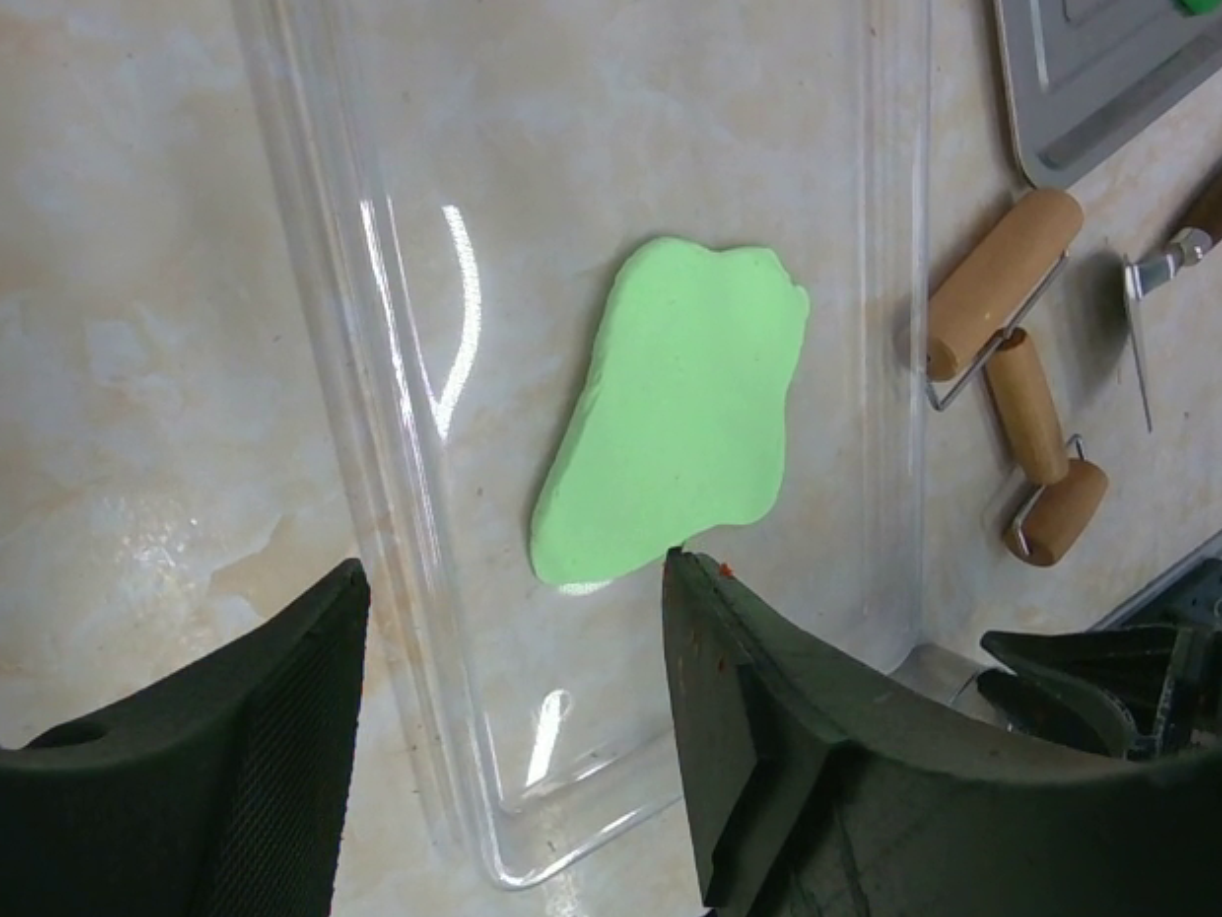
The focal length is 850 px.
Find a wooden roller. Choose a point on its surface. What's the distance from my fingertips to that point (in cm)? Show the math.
Where the fingertips would meet: at (528, 576), depth ≈ 14.9 cm
Wooden roller: at (992, 279), depth ≈ 37.3 cm
Forward = object depth − fingertip depth = 37.3 − 14.9 = 22.4 cm
Right of the fingertips ≈ 20.4 cm
Down from the fingertips ≈ -10.1 cm
Straight-line distance = √(forward² + right² + down²) = √(22.4² + 20.4² + (-10.1)²) = 31.9 cm
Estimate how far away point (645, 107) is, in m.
0.289
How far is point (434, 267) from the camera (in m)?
0.261
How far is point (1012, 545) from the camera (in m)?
0.462
